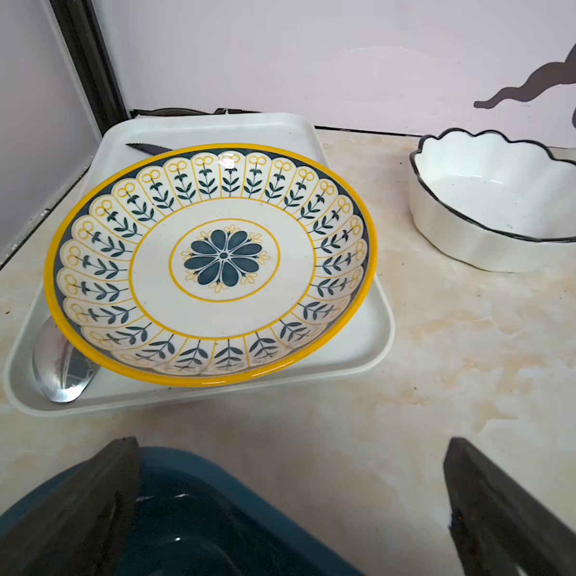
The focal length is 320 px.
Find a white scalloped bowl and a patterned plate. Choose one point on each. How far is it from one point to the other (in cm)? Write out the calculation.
White scalloped bowl: pixel (507, 207), depth ≈ 28.1 cm
Patterned plate: pixel (212, 260), depth ≈ 22.5 cm
Gap across the image ≈ 25.0 cm
Depth gap = 28.1 − 22.5 = 5.6 cm
Total distance = √(gap across the image² + depth gap²) = √(25.0² + 5.6²) = 25.6 cm
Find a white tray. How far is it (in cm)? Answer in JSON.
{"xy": [356, 349], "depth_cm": 18.7}
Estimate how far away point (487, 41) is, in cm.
34.3
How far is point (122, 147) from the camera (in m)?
0.342
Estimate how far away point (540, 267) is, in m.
0.228
